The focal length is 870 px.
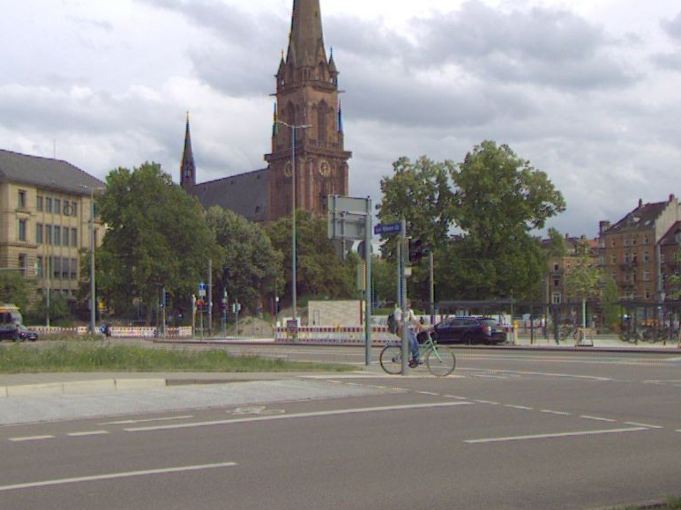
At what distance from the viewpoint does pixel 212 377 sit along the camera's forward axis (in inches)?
651

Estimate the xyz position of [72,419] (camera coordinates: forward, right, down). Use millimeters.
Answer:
(11090, -3547, 2109)

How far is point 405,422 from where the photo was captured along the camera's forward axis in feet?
35.3

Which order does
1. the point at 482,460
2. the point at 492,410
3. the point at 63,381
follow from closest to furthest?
1. the point at 482,460
2. the point at 492,410
3. the point at 63,381

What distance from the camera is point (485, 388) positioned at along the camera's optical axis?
49.8 ft

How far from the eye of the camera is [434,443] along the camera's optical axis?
9.07 metres

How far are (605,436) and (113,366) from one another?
11.3 metres

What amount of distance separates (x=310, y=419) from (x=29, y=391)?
19.0 ft

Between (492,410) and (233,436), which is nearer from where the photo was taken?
(233,436)

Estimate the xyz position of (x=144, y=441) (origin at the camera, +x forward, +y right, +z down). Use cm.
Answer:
(885, -205, 189)

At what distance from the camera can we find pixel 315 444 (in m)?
8.87

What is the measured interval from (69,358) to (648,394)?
1230cm

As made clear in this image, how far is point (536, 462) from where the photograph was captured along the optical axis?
8.47 metres

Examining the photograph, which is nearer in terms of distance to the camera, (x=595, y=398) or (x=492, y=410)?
(x=492, y=410)

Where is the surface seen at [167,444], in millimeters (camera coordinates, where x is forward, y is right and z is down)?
(8687, -1781, 1873)

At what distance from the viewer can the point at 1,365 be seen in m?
17.1

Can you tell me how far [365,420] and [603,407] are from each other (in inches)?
154

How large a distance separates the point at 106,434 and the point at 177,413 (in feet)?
6.58

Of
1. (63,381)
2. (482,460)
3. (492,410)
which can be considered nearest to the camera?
(482,460)

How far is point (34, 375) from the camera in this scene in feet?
50.2

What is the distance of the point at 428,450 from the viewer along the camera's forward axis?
866 centimetres

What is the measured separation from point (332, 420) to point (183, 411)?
2.38 metres
